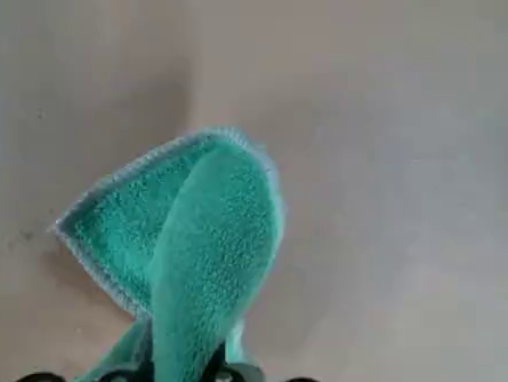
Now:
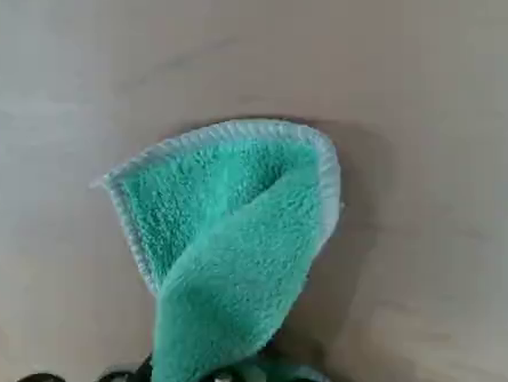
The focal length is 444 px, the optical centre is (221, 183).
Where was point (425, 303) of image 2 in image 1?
[50, 187]
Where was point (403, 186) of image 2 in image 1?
[21, 103]
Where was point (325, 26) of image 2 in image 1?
out of view
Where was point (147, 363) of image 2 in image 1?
on the gripper
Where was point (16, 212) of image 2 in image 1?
out of view
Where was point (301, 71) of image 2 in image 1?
out of view
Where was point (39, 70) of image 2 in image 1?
out of view
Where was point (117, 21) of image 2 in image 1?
out of view
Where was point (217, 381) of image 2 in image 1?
on the gripper
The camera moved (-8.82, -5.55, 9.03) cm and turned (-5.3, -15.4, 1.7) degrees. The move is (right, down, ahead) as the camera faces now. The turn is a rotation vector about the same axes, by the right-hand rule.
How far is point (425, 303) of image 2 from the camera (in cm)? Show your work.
In image 1: (50, 187)
Lens distortion: small
Corrected for the turn = (50, 187) rotated by (5.3, 15.4, -1.7) degrees = (176, 150)
Disparity in x = 176 - 425 = -249 px
Pixels from centre = 176 - 221 = -45 px
Depth = (focal length × move right - pixels from centre × move ahead) / disparity = (444 × (-8.82) - (-45) × 9.03) / (-249) = (-3916.08 - (-406.35)) / (-249) = -3509.73 / (-249) = 14.1 cm
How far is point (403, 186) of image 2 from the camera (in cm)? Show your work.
In image 1: (21, 103)
Lens distortion: small
Corrected for the turn = (21, 103) rotated by (5.3, 15.4, -1.7) degrees = (147, 72)
Disparity in x = 147 - 403 = -256 px
Pixels from centre = 147 - 221 = -74 px
Depth = (focal length × move right - pixels from centre × move ahead) / disparity = (444 × (-8.82) - (-74) × 9.03) / (-256) = (-3916.08 - (-668.22)) / (-256) = -3247.86 / (-256) = 12.7 cm
